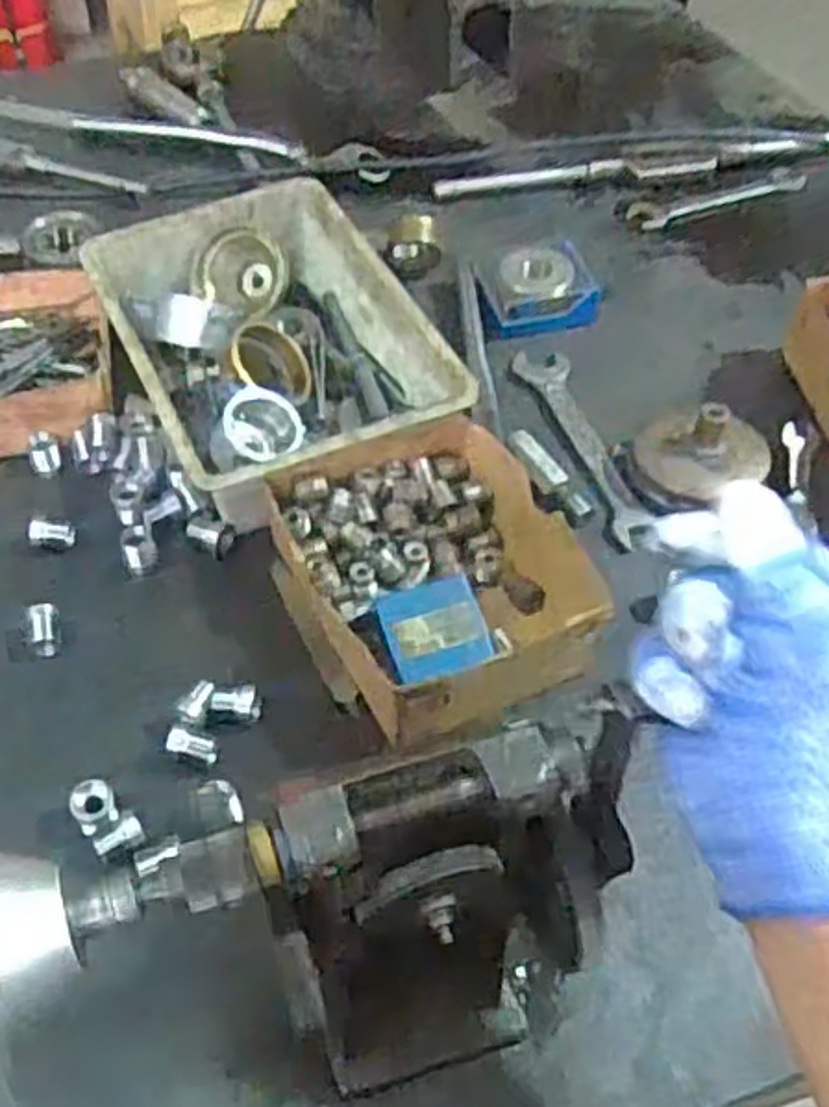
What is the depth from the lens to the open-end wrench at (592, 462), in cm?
64.4
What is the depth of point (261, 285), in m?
0.624
